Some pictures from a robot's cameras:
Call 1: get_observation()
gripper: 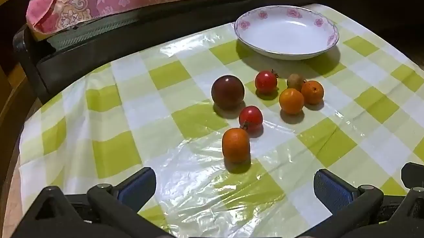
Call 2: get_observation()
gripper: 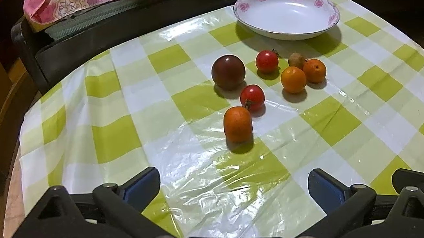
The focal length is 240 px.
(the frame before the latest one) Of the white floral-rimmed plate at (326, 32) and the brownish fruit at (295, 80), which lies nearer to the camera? The brownish fruit.
